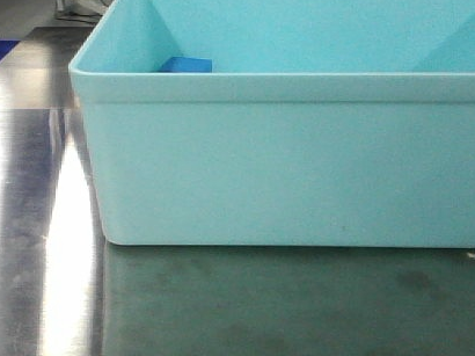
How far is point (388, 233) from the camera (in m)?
0.295
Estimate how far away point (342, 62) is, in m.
0.491
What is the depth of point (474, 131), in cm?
27.0
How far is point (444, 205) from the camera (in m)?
0.286
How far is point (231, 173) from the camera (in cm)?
28.1
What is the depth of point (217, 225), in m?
0.293
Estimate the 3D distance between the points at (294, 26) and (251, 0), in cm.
4.2
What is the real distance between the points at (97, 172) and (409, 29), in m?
0.317
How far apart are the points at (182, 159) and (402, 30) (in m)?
0.286
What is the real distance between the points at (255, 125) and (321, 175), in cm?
4.2
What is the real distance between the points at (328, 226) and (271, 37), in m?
0.230
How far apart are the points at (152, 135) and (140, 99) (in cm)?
2.0
